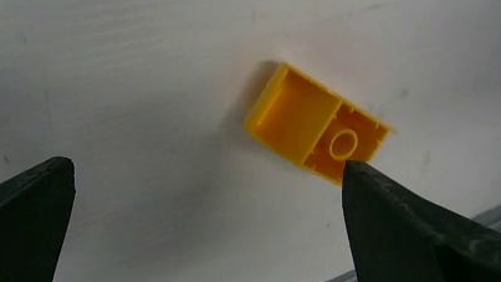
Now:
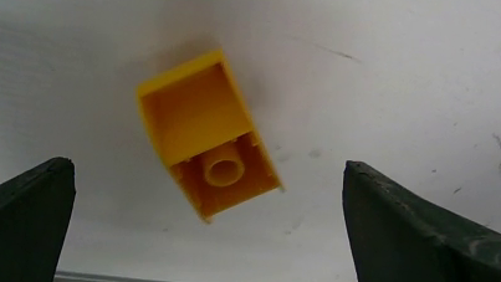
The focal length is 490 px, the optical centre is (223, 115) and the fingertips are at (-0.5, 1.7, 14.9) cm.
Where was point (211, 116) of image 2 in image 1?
[309, 109]
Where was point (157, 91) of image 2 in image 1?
[264, 120]
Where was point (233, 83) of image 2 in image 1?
[307, 78]
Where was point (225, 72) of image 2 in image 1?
[297, 73]
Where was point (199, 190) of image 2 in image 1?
[334, 168]
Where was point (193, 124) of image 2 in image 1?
[300, 124]
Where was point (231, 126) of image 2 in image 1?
[327, 108]
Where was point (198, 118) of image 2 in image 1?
[301, 118]
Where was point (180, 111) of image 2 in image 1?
[286, 120]
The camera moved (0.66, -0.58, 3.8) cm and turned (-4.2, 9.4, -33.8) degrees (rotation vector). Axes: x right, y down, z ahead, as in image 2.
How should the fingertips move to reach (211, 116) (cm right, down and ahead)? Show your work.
Same point in image 1: (309, 109)
Lens distortion: small
With the camera's turn undone = (309, 109) rotated by (4.2, -9.4, 33.8) degrees = (231, 101)
Disparity in x = 231 - 211 = 20 px
Pixels from centre = 231 - 223 = 8 px
Depth = (focal length * move right - pixels from centre * move ahead) / disparity = (490 * 0.66 - 8 * 3.8) / 20 = (323.4 - 30.4) / 20 = 293 / 20 = 14.7 cm
Right of the camera = (x - centre x) * depth / focal length = (211 - 223) * 14.7 / 490 = -0.4 cm
Down from the camera = (y - centre y) * depth / focal length = (116 - 115) * 14.7 / 490 = 0.0 cm
Offset = (right, down, depth) - fingertips = (-0.4, 0.0, 14.7) - (-0.5, 1.7, 14.9) = (0.1, -1.7, -0.2) cm
Would the fingertips close on that exact spot? maybe
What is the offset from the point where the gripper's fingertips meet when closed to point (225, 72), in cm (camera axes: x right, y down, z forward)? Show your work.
Same point in image 1: (297, 73)
Lens distortion: small
With the camera's turn undone = (297, 73) rotated by (4.2, -9.4, 33.8) degrees = (242, 64)
Disparity in x = 242 - 225 = 17 px
Pixels from centre = 242 - 223 = 19 px
Depth = (focal length * move right - pixels from centre * move ahead) / disparity = (490 * 0.66 - 19 * 3.8) / 17 = (323.4 - 72.2) / 17 = 251.2 / 17 = 14.8 cm
Right of the camera = (x - centre x) * depth / focal length = (225 - 223) * 14.8 / 490 = 0.1 cm
Down from the camera = (y - centre y) * depth / focal length = (72 - 115) * 14.8 / 490 = -1.3 cm
Offset = (right, down, depth) - fingertips = (0.1, -1.3, 14.8) - (-0.5, 1.7, 14.9) = (0.6, -3.0, -0.1) cm
Would the fingertips close on that exact spot? no
